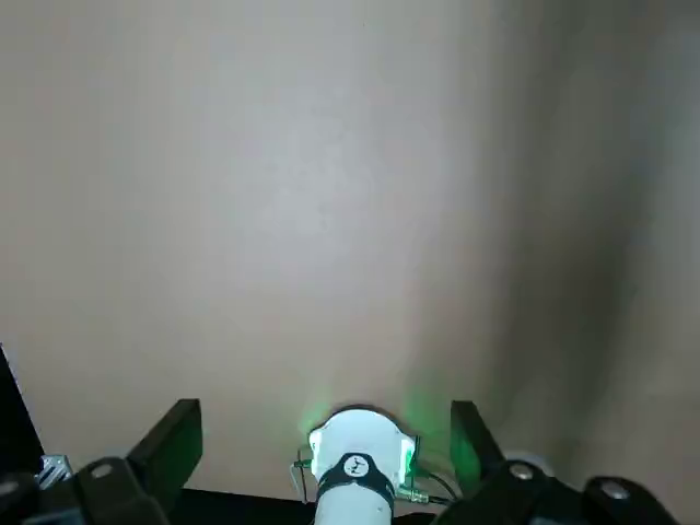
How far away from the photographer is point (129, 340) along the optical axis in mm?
743

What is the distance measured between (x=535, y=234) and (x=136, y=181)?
0.579 meters

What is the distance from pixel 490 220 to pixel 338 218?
212mm

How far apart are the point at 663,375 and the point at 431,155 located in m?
0.506

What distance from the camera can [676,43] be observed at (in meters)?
0.481

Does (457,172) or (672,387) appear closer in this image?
(457,172)

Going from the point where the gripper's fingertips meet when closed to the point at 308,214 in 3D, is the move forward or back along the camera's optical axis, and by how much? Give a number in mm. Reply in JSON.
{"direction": "forward", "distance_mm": 456}

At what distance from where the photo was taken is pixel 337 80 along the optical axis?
0.535m

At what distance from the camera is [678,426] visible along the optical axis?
2.272ft

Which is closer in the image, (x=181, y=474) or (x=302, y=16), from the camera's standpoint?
(x=181, y=474)

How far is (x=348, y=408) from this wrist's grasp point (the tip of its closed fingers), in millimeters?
627

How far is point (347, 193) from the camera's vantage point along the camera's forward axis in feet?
1.947

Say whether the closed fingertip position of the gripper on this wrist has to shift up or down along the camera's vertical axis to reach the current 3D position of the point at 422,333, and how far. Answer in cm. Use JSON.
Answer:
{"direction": "down", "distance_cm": 5.1}

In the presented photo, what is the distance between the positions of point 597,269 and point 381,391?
1.269 ft

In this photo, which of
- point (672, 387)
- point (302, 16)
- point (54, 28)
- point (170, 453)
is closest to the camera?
point (170, 453)

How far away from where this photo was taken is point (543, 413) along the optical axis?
712 mm

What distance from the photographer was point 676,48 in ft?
1.587

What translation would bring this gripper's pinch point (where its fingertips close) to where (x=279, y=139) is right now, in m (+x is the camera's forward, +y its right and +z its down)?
(0.417, -0.090, -0.225)

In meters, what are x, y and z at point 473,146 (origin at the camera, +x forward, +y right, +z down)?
(0.550, 0.157, -0.159)

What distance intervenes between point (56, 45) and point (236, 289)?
40.4 centimetres

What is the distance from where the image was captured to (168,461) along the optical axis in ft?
0.381

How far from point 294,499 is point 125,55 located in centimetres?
83.5

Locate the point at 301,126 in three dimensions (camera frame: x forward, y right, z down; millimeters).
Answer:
(563, -67, -189)

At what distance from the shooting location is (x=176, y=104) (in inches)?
22.36

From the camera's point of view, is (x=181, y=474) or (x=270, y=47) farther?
(x=270, y=47)

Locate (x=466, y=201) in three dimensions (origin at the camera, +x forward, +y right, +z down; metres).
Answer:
(0.581, 0.157, -0.092)

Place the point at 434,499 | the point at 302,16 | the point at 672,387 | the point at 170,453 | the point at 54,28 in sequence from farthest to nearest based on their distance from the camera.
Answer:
the point at 434,499 > the point at 672,387 > the point at 54,28 > the point at 302,16 > the point at 170,453
